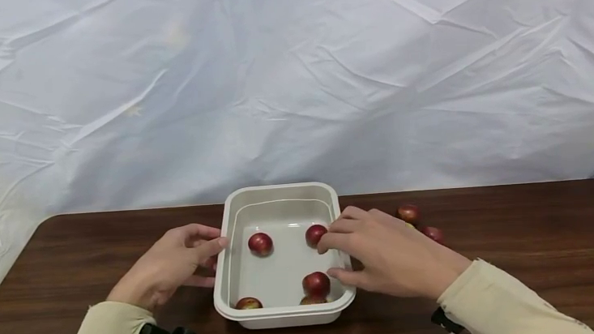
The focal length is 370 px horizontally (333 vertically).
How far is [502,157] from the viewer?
1.851ft

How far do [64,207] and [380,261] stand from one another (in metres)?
0.55

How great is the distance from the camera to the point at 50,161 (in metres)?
0.55

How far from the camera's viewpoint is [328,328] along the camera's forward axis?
0.46 meters

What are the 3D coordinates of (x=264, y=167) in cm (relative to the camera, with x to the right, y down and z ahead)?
(-5.1, 0.2, 58.4)

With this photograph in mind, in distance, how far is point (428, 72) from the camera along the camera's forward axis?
450 mm

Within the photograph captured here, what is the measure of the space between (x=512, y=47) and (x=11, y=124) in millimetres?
631

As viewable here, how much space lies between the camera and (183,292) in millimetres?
500

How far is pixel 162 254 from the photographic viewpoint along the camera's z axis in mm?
407

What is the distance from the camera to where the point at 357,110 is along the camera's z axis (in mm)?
488

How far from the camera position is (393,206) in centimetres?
58.1

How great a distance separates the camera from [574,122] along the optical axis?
19.22 inches

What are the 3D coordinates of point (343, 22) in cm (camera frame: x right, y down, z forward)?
(5.1, -17.7, 42.4)

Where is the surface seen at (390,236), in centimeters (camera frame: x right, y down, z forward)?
(9.1, 7.5, 36.3)

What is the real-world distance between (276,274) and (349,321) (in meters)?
0.12

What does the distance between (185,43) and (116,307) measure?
1.016 feet

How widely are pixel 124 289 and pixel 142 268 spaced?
27mm

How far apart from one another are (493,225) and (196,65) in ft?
1.59
